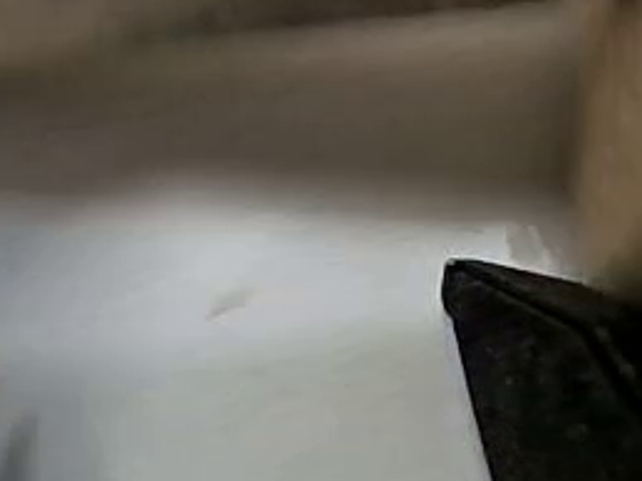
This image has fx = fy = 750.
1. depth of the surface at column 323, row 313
10.8 centimetres.
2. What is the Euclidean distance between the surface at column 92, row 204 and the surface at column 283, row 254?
3.2 centimetres.
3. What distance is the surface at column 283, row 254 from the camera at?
11.2 centimetres.
